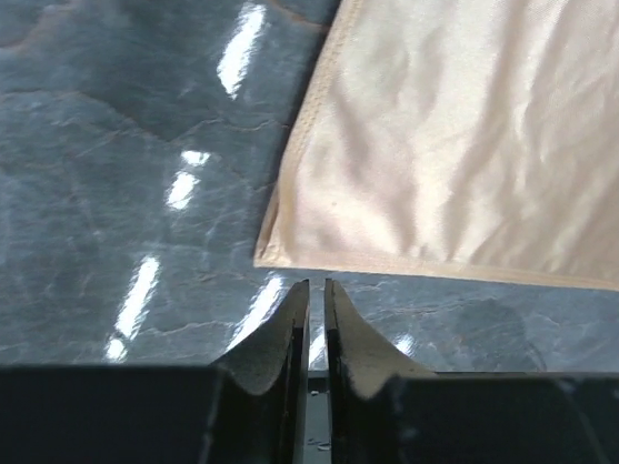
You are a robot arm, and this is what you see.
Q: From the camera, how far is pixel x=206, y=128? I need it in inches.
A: 6.3 inches
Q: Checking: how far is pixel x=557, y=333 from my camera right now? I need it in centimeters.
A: 40.4 centimeters
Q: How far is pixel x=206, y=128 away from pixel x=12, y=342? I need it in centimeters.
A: 12.6 centimeters
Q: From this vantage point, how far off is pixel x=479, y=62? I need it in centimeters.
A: 18.4 centimeters
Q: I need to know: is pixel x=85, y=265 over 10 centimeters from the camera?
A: yes
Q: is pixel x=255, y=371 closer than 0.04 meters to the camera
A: no
